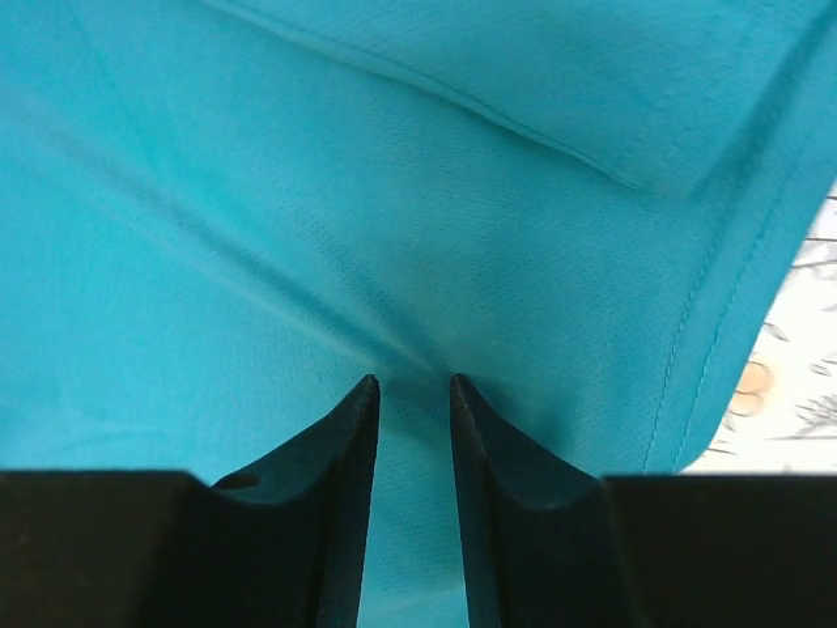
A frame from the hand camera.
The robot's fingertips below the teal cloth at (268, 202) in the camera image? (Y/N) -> Y
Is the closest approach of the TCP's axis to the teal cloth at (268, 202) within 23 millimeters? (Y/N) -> N
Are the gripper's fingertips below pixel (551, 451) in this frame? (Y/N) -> N
